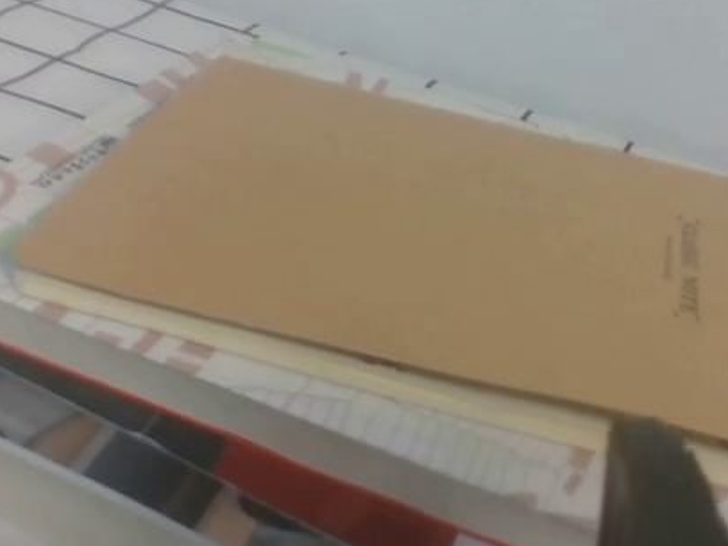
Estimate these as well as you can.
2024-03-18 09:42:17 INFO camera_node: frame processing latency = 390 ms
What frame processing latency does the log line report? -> The log line reports a frame processing latency of 390 ms.
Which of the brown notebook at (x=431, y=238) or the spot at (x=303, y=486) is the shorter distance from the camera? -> The spot at (x=303, y=486) is closer to the camera.
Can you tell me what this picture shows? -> A plain tan notebook with cream-coloured pages lies on a white surface patterned with lines and faded reddish marks, with a glossy red and dark item along the lower edge.
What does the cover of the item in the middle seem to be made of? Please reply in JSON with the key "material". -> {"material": "cardboard or kraft paper"}
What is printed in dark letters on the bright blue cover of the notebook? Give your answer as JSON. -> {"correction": "The notebook's cover is tan brown, not bright blue", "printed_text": "It is small and blurry, but the last word looks like NOTE"}
